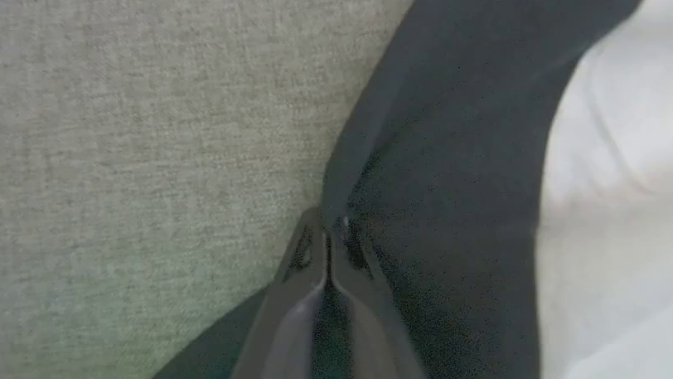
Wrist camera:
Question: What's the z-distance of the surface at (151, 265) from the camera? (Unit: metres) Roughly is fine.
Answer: 0.10 metres, roughly.

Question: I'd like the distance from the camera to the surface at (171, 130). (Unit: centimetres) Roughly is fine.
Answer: Somewhere near 10 centimetres.

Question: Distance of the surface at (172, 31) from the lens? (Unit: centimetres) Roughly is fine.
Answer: The camera is 10 centimetres from the surface at (172, 31).

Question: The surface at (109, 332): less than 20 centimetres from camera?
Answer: Yes

